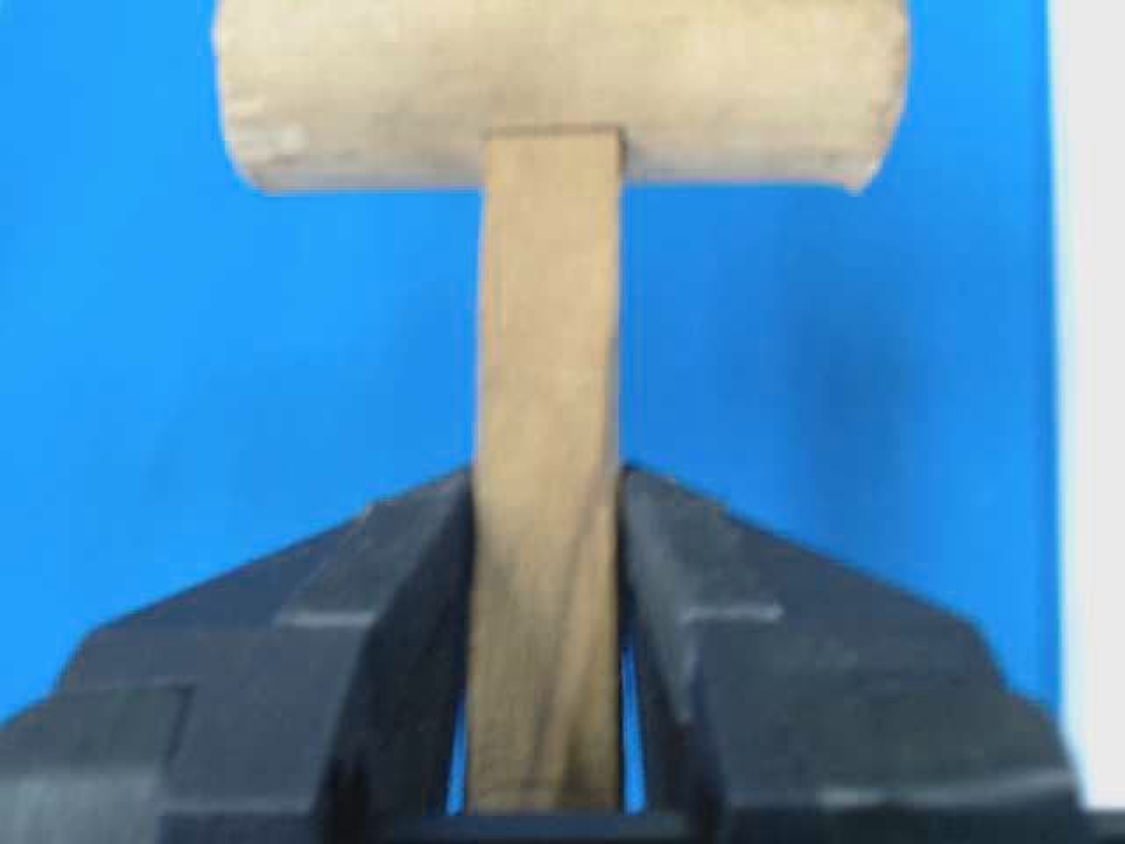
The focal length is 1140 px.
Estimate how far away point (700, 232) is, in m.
0.264
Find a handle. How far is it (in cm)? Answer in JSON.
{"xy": [547, 352], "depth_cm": 13.3}
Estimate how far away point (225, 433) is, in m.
0.258
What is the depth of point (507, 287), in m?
0.136
